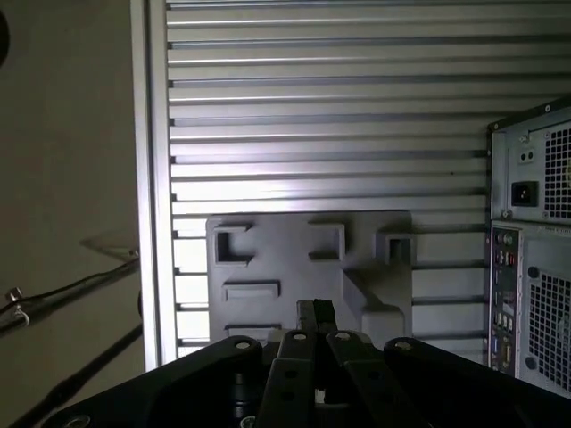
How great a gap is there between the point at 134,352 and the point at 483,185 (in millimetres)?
1206

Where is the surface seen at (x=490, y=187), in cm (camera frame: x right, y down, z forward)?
(21.7, -3.2, 37.2)

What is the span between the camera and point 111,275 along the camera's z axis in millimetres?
703

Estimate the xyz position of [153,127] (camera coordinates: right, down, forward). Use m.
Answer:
(-0.142, -0.096, 0.375)

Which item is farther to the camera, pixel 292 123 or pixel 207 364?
pixel 292 123

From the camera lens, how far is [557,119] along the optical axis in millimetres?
288

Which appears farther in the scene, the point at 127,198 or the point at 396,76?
the point at 127,198

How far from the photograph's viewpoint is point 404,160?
37.2cm

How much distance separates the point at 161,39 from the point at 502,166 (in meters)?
0.378

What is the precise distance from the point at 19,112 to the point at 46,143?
13.6 cm

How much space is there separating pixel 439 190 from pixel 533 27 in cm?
19.3

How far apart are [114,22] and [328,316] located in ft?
4.431

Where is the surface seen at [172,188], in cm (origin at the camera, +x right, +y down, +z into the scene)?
(-12.1, -3.1, 37.5)

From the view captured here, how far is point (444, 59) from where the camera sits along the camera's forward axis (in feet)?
1.197

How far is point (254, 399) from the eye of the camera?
4.42 inches

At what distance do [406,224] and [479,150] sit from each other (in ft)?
0.363

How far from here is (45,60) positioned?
45.53 inches

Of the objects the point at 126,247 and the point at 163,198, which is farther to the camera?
the point at 126,247

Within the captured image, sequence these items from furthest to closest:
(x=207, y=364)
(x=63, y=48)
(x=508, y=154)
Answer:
1. (x=63, y=48)
2. (x=508, y=154)
3. (x=207, y=364)

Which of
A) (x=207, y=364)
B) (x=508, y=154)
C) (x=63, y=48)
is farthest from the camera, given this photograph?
(x=63, y=48)

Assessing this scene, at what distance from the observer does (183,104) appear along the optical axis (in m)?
0.372

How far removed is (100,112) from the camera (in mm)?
1165

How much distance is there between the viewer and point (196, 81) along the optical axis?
1.215 ft
